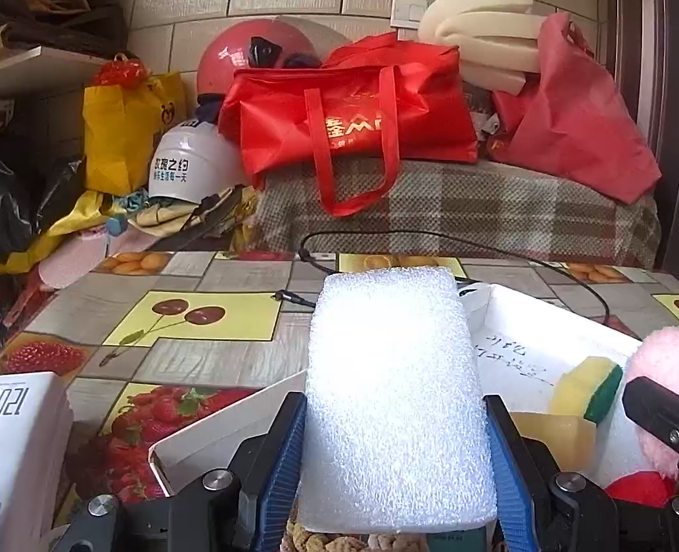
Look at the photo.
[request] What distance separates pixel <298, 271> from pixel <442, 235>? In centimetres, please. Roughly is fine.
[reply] 26 centimetres.
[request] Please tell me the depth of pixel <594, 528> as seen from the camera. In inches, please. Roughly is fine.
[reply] 2 inches.
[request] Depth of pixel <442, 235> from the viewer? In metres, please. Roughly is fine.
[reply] 0.62 metres.
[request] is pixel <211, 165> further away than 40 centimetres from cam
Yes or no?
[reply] Yes.
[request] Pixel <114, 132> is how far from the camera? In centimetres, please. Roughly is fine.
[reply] 65 centimetres.
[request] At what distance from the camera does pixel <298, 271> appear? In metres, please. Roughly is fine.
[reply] 0.49 metres.
